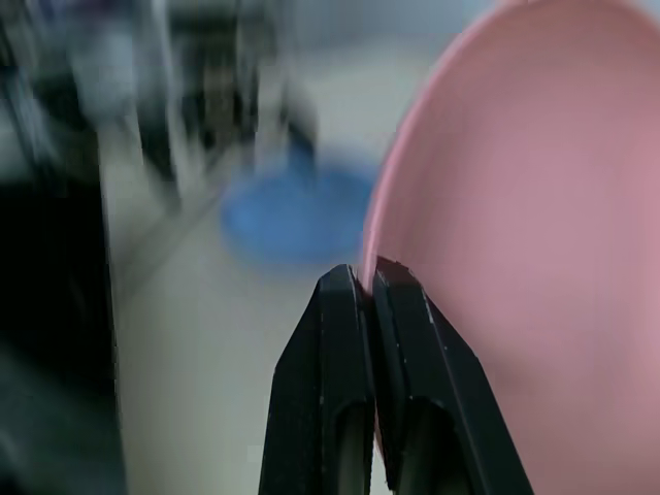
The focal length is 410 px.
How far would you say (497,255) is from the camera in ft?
0.402

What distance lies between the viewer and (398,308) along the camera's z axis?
0.237 ft

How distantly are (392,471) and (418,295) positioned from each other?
0.030 m

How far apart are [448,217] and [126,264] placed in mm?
332

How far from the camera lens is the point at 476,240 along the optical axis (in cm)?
11.9

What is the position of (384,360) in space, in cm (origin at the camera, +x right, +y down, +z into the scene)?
(1.0, 1.9, 6.8)

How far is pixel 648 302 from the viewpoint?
144mm

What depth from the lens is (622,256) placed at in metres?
0.143

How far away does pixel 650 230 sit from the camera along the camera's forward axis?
5.68 inches

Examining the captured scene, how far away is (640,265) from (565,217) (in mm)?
39

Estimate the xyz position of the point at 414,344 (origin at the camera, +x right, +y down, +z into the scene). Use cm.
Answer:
(1.4, 1.6, 6.6)

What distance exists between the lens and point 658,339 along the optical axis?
142 millimetres

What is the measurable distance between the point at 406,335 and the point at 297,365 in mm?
19

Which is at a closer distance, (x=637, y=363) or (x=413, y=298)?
(x=413, y=298)

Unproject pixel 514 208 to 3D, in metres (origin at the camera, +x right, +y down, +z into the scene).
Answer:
(0.058, -0.012, 0.125)

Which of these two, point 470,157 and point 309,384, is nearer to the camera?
point 309,384

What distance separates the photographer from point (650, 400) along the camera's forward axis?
0.138 m

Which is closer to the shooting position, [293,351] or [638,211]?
[293,351]

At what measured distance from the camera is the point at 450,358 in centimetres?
6.5

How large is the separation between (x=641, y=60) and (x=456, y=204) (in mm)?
85
